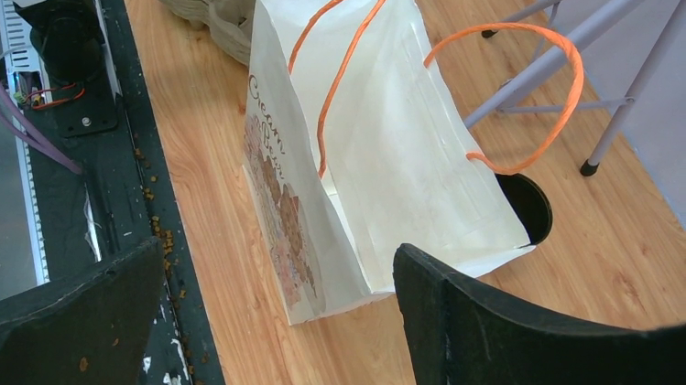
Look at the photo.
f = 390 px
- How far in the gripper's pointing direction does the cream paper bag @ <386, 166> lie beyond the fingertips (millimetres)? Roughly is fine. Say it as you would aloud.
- One hundred eighty-two millimetres
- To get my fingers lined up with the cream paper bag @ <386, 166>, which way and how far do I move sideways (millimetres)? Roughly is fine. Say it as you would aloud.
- Ninety-four millimetres right
